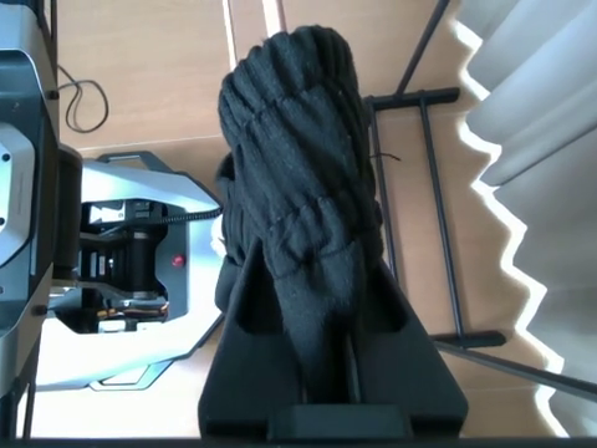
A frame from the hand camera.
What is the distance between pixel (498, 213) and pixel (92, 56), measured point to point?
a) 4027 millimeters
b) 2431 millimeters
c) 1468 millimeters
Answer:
c
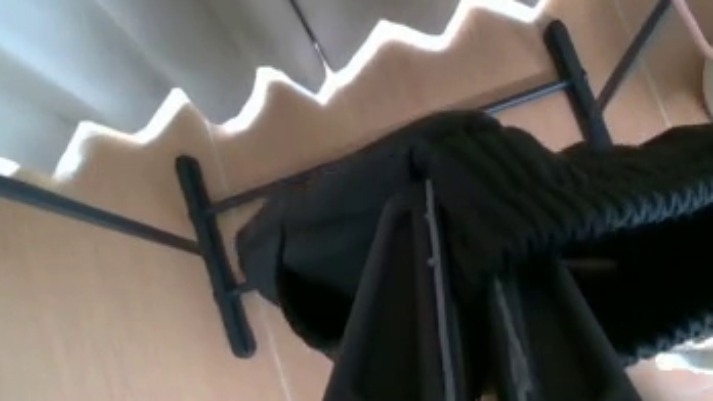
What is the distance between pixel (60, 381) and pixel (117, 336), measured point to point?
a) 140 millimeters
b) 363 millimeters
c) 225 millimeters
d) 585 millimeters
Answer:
a
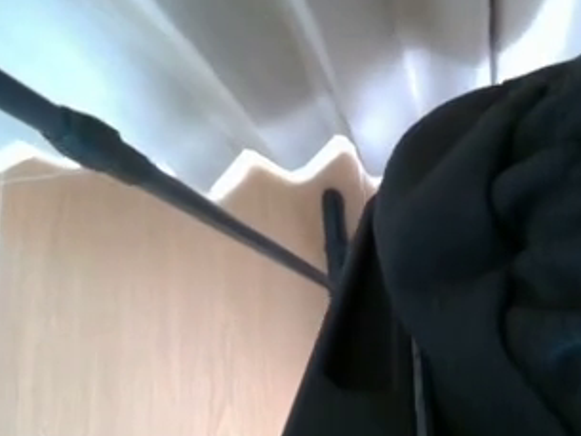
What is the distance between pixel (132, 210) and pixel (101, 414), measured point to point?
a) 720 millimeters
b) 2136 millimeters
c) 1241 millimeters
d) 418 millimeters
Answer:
d
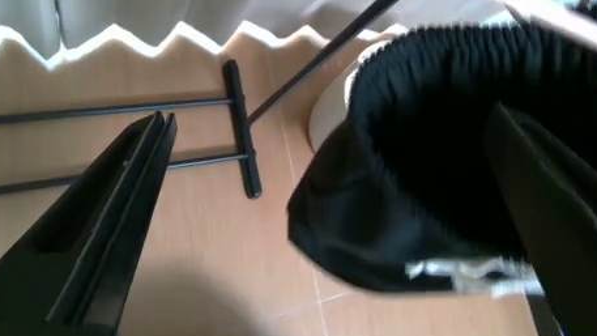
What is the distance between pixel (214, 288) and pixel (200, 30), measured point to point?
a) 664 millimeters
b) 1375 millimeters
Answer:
a
